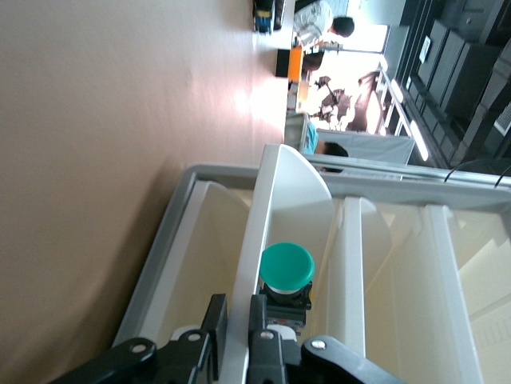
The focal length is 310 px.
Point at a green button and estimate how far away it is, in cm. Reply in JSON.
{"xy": [286, 270], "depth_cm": 18.6}
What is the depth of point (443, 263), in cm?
22.6
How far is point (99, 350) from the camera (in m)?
0.19
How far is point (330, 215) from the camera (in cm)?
26.6
